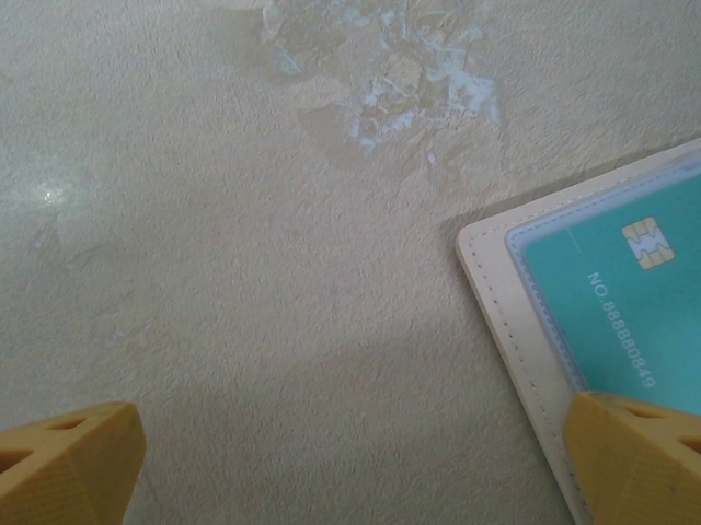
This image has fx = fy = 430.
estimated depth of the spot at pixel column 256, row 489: 10.2 centimeters.
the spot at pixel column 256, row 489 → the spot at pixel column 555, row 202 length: 10.3 centimeters.
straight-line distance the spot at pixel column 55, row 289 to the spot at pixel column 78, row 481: 6.0 centimeters.
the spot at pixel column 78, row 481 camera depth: 7.4 centimeters.
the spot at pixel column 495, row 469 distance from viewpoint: 9.9 centimeters.
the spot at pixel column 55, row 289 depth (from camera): 11.5 centimeters.
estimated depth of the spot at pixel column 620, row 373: 9.6 centimeters.
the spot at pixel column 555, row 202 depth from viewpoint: 10.9 centimeters.
